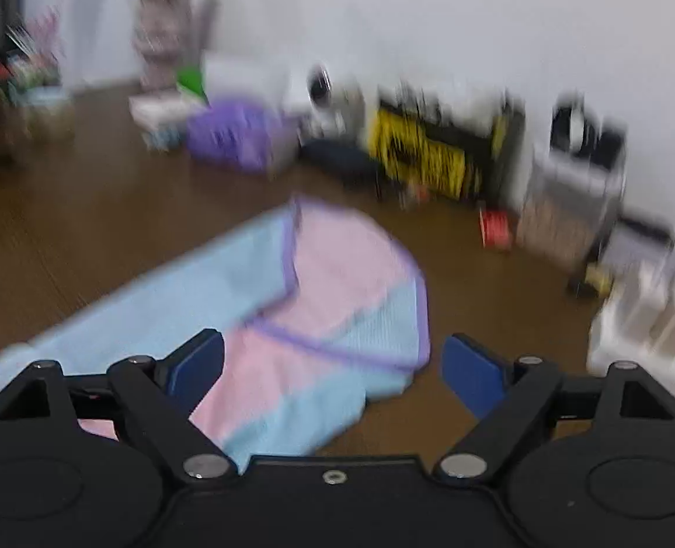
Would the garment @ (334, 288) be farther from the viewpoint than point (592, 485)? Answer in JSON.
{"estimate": true}
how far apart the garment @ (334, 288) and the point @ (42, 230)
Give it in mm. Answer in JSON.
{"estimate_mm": 335}
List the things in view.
A black and blue gripper, a pink and blue cloth, a brown wooden surface, a purple package, a black and yellow box, a small red item, clear containers and a pale wall.
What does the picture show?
A black gripper with blue pads is held over a partly folded pink and light blue cloth with purple trim on a brown wooden surface.
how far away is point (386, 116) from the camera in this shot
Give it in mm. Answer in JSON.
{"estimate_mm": 591}
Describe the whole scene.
A pink and light blue cloth with purple edging lies partly folded on a dark brown wooden surface, with a black two-fingered gripper in the foreground. Assorted items, including a purple package and a black and yellow box, are lined up along a pale wall behind it. The image is somewhat blurry.
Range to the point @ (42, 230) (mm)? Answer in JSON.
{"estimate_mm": 411}
